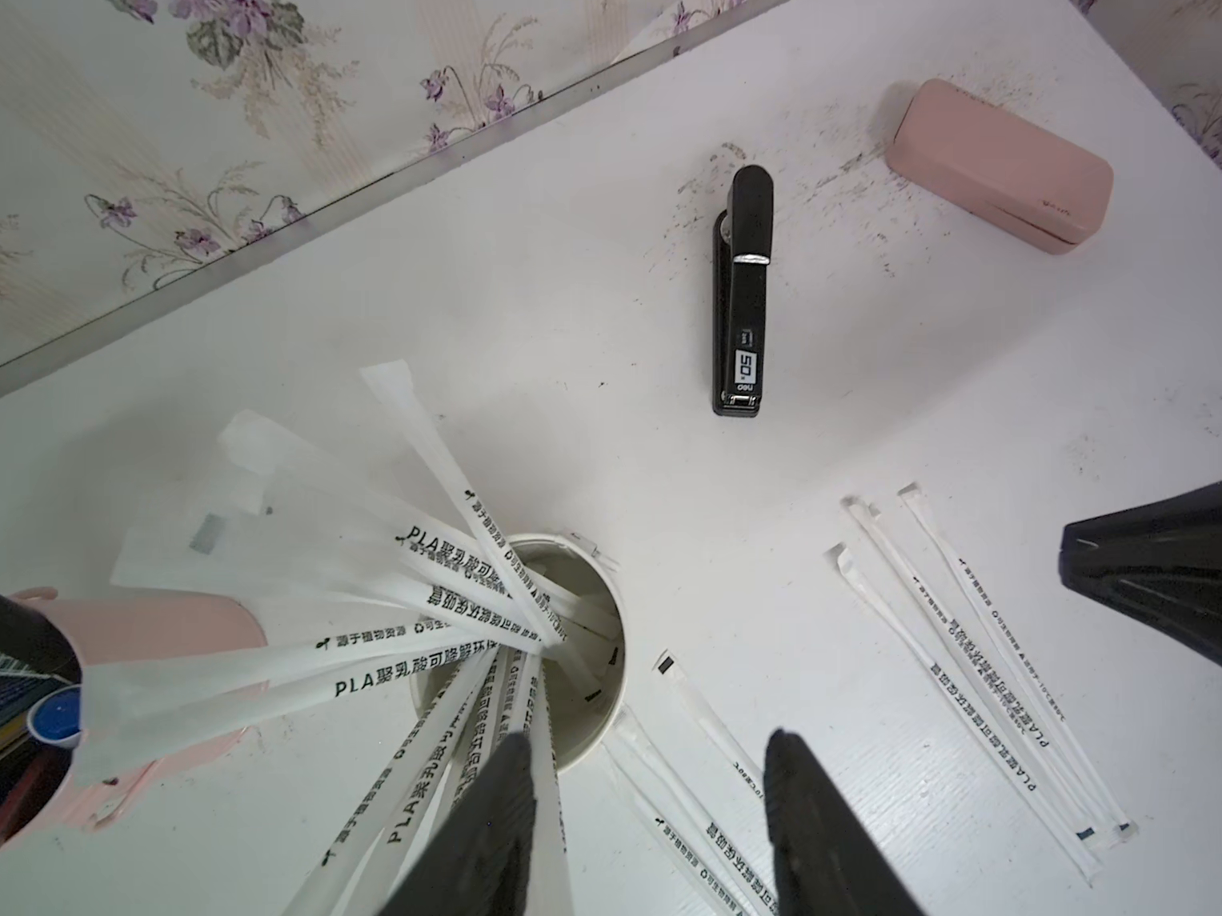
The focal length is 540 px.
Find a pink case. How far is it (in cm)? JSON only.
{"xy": [968, 151], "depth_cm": 40.7}
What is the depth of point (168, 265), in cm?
38.2
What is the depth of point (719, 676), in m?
0.341
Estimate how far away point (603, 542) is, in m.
0.354
